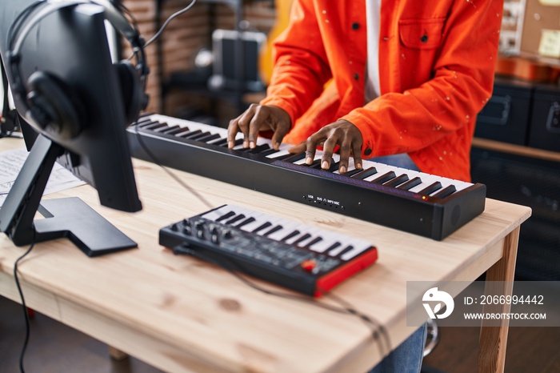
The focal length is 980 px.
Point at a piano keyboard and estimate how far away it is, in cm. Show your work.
Position in the image: (312, 182)
Opposite edges: (127, 134), (475, 215)
Span in the image = sqrt((475 - 127)^2 + (215 - 134)^2) = 357 px
Real span: about 112.0 cm
Depth = focal length * real span / span in the image = 980 * 112.0 / 357 = 307.5 cm
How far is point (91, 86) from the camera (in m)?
2.56
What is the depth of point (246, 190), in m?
3.21
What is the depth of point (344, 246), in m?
2.68
